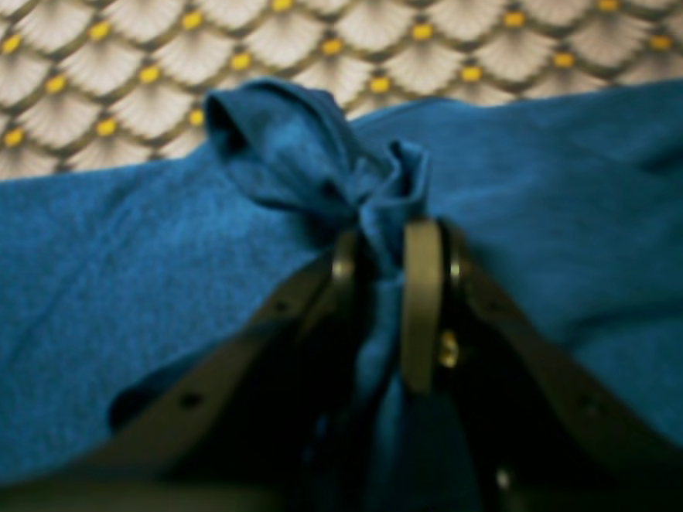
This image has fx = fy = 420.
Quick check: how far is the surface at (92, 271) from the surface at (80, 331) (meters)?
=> Approximately 0.023 meters.
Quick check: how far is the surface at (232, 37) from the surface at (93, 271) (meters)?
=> Approximately 0.106 meters.
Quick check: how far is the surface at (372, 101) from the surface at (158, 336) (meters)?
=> Approximately 0.120 meters.
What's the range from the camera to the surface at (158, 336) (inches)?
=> The surface at (158, 336) sits about 6.4 inches away.
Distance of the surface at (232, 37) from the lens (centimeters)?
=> Roughly 17.5 centimeters.
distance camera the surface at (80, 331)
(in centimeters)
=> Estimated at 17.1 centimeters.
